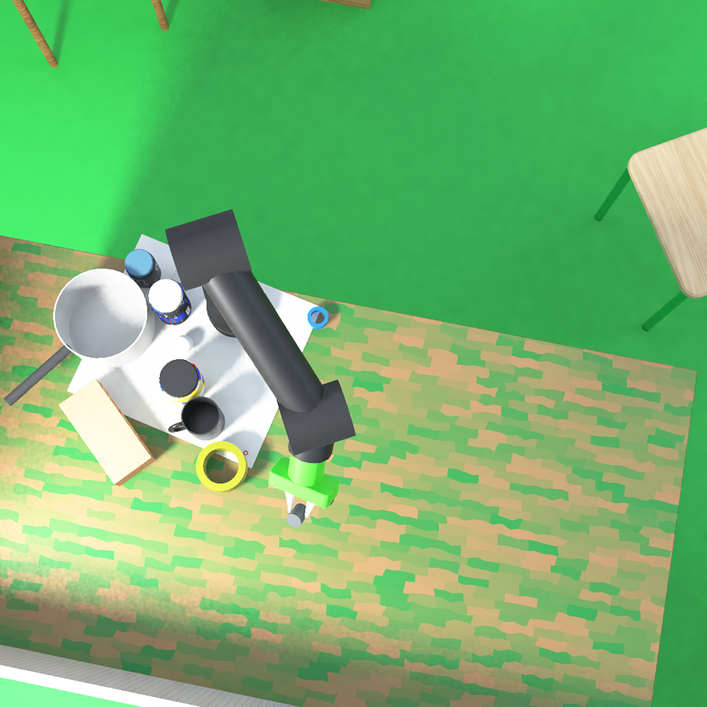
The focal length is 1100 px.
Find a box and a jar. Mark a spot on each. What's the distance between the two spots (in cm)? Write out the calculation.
Box: pixel (107, 433), depth ≈ 235.9 cm
Jar: pixel (142, 268), depth ≈ 239.0 cm
Offset in the image plane ≈ 36.2 cm
Depth offset = 239.0 - 235.9 = 3.1 cm
Straight-line distance = √(offset in the image plane² + depth offset²) = √(36.2² + 3.1²) = 36.3 cm
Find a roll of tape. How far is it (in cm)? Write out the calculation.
Pixel: (206, 456)
Edges: (204, 449), (240, 485)
Size in the image = √((240 - 204)² + (485 - 449)²) = 51 px
True size ≈ 11.0 cm
Distance from the camera = focal length × true size / size in the image = 1100 × 11.0 / 51 = 237.3 cm
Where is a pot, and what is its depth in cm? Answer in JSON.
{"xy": [97, 324], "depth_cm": 246.2}
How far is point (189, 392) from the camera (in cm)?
233.2
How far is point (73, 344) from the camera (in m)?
2.452
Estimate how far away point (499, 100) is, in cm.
357.2
